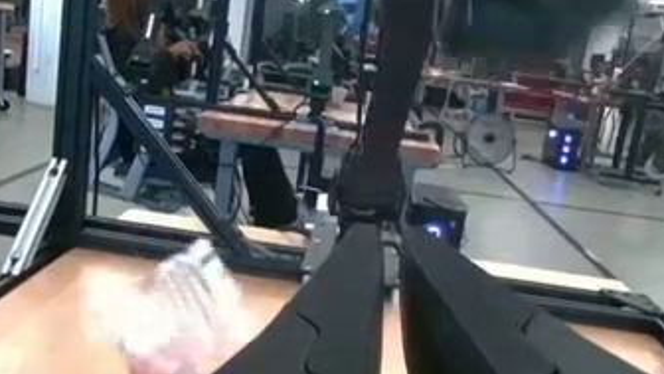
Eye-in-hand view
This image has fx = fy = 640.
- Is point (170, 101) less than 4700 millimetres out from the lens?
- Yes.
- i need the depth for point (255, 295)
- I'd say 746 millimetres.
- Judging from the image, how far is point (170, 101) from point (240, 157)?
- roughly 292 millimetres
- Give me the range from the camera to point (240, 157).
- 2064 millimetres or so.
- distance from camera to point (467, 309)?
- Maybe 76 millimetres.
- Which of the two, point (12, 349) or point (143, 278), is further from the camera?
- Point (143, 278) is more distant.
